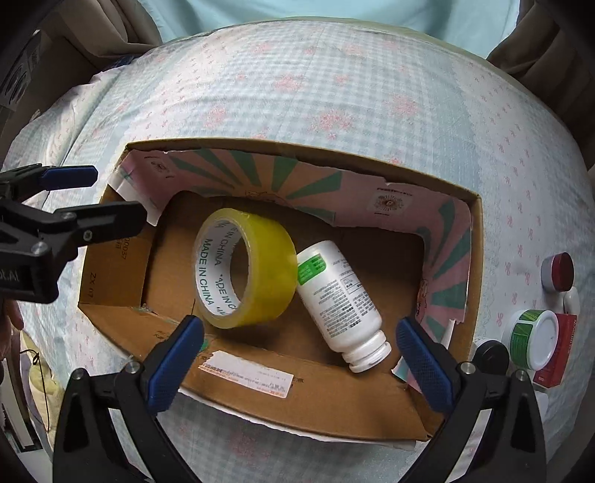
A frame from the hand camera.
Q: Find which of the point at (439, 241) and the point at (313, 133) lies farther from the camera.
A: point at (313, 133)
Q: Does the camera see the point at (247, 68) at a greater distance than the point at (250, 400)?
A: Yes.
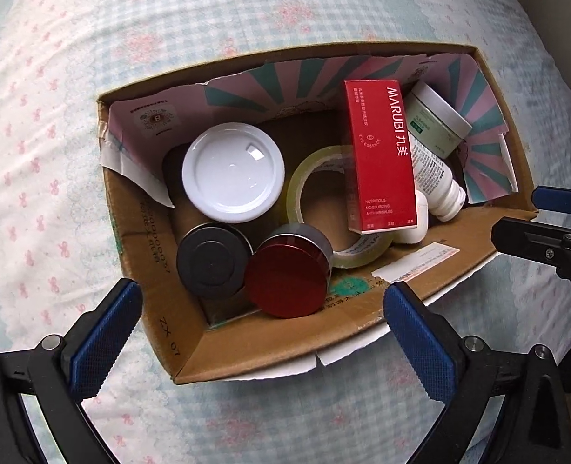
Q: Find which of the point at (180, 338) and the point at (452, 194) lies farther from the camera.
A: point at (452, 194)
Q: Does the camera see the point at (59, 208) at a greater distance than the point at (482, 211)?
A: No.
